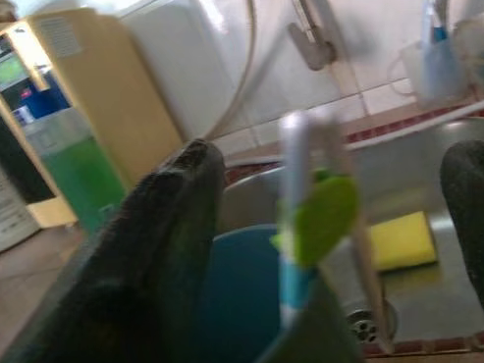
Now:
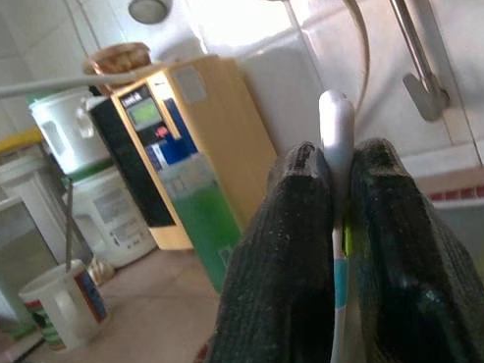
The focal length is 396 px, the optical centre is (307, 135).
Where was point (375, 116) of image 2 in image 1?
[267, 73]
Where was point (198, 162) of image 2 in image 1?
[70, 115]
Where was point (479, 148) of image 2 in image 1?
[365, 98]
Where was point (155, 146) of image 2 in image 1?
[23, 108]
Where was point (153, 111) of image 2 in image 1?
[16, 66]
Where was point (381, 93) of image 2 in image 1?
[272, 49]
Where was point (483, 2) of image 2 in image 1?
out of view
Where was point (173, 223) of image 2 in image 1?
[52, 195]
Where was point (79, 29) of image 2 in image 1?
out of view
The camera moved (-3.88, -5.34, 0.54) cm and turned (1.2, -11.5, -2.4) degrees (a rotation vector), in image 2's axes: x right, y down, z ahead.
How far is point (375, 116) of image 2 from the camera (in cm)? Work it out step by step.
In image 1: (267, 73)
Lens distortion: small
Corrected for the turn = (267, 73) rotated by (-1.2, 11.5, 2.4) degrees = (349, 82)
Disparity in y = 82 - 116 = -34 px
Pixels from centre = 82 - 135 = -53 px
Depth = (focal length * move down - pixels from centre * move ahead) / disparity = (396 * (-5.34) - (-53) * 0.54) / (-34) = (-2114.64 - (-28.62)) / (-34) = -2086.02 / (-34) = 61.4 cm
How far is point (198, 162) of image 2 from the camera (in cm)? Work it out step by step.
In image 1: (70, 115)
Lens distortion: small
Corrected for the turn = (70, 115) rotated by (-1.2, 11.5, 2.4) degrees = (168, 117)
Disparity in y = 117 - 162 = -45 px
Pixels from centre = 117 - 135 = -18 px
Depth = (focal length * move down - pixels from centre * move ahead) / disparity = (396 * (-5.34) - (-18) * 0.54) / (-45) = (-2114.64 - (-9.72)) / (-45) = -2104.92 / (-45) = 46.8 cm
